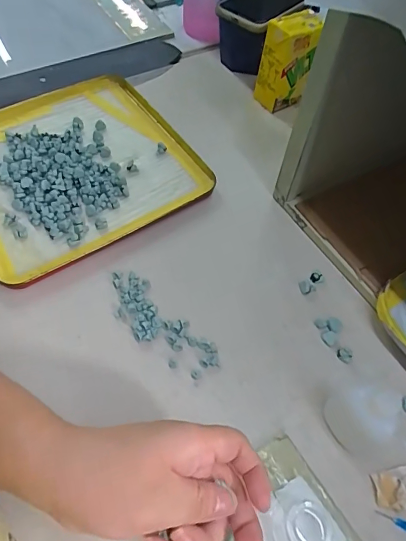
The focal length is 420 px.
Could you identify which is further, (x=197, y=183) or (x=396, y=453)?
(x=197, y=183)

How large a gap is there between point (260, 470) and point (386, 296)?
0.19 meters

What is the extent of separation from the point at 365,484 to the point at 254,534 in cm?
10.8

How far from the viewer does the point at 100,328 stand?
0.37 m

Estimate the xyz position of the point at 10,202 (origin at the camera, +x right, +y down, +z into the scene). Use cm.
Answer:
(-19.9, -7.1, 42.4)

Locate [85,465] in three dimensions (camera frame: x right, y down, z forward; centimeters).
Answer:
(-6.2, 10.1, 23.0)

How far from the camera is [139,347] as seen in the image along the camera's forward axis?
361 mm

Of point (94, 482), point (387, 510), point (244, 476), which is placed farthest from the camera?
point (387, 510)

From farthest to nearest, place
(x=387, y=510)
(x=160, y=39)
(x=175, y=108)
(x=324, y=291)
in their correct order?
(x=160, y=39), (x=175, y=108), (x=324, y=291), (x=387, y=510)

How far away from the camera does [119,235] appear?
411 millimetres

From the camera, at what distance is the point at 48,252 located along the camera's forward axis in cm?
40.0

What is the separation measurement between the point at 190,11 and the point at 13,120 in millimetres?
331

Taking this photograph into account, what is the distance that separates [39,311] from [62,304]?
20 mm

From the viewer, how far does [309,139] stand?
14.52 inches

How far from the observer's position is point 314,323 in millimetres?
382

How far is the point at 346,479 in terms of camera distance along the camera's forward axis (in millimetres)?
322

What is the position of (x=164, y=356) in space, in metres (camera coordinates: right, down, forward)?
(-0.033, 0.070, 0.357)

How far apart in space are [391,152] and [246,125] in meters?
0.18

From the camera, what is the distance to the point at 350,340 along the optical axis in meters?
0.37

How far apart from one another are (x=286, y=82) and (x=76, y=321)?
376mm

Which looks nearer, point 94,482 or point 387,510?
point 94,482

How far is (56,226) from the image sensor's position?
41.0 centimetres

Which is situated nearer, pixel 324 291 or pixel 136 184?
pixel 324 291
